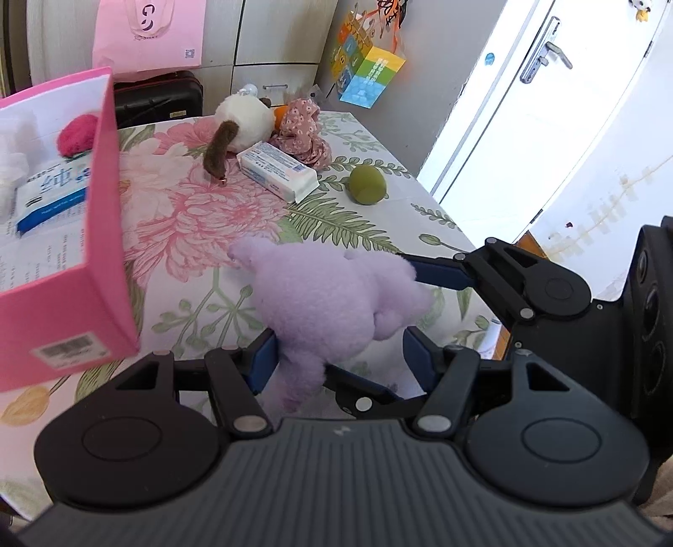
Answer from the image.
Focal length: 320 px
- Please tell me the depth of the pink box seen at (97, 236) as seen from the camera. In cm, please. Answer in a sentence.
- The pink box seen at (97, 236) is at a depth of 13cm.
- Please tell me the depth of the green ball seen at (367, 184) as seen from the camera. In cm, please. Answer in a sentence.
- The green ball seen at (367, 184) is at a depth of 33cm.
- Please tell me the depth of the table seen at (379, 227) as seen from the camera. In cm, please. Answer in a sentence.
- The table seen at (379, 227) is at a depth of 34cm.
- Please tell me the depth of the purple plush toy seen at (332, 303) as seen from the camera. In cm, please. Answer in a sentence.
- The purple plush toy seen at (332, 303) is at a depth of 15cm.
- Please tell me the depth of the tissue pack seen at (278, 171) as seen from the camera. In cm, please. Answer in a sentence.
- The tissue pack seen at (278, 171) is at a depth of 31cm.
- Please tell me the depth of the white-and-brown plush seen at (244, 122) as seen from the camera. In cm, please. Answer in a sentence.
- The white-and-brown plush seen at (244, 122) is at a depth of 31cm.
